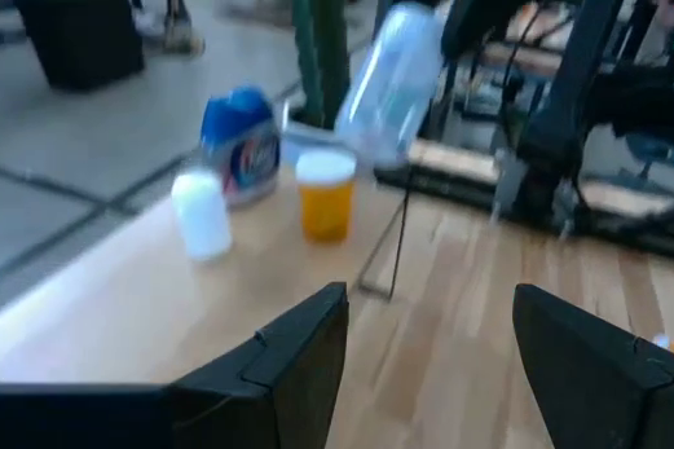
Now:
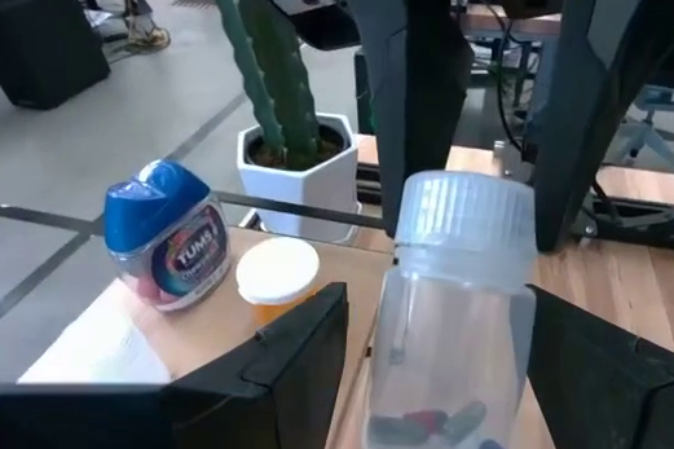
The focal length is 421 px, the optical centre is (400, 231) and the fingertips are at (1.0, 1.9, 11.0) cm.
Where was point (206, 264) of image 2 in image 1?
[263, 175]
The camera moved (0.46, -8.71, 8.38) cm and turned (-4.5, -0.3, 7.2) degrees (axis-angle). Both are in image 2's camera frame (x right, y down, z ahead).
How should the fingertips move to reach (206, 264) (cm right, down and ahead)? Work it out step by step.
Match in image 1: (263, 175)
Lens distortion: small
Without the rotation = (263, 175) rotated by (4.5, 0.3, -7.2) degrees = (256, 159)
Shift in y = 159 - 264 = -105 px
Pixels from centre = 159 - 231 = -72 px
Depth = (focal length · move down - pixels from centre · move ahead) / shift = (421 · (-8.71) - (-72) · 8.38) / (-105) = (-3666.91 - (-603.36)) / (-105) = -3063.55 / (-105) = 29.2 cm
Right of the camera = (x - centre x) · depth / focal length = (206 - 400) · 29.2 / 421 = -13.5 cm
Down from the camera = (y - centre y) · depth / focal length = (264 - 231) · 29.2 / 421 = 2.3 cm
Offset = (right, down, depth) - fingertips = (-13.5, 2.3, 29.2) - (1.0, 1.9, 11.0) = (-14.5, 0.4, 18.2) cm
Would the fingertips close on that exact spot? no
